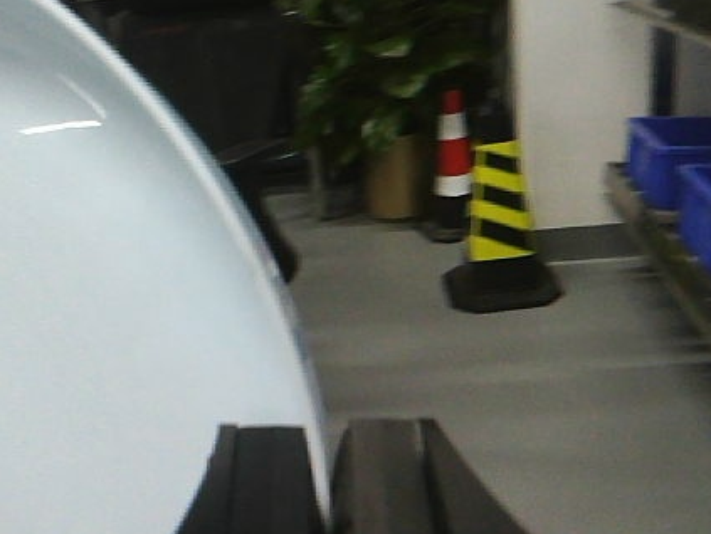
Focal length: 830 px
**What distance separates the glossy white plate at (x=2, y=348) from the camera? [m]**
About 0.160 m from the camera.

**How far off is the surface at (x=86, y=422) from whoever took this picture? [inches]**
Estimated at 6.2 in.

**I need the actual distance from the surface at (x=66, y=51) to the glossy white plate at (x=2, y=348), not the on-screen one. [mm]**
They're about 59 mm apart.

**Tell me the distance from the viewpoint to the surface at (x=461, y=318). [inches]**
95.0 in or so.

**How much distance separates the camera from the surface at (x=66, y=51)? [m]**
It's about 0.144 m away.

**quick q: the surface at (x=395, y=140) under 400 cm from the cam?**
yes

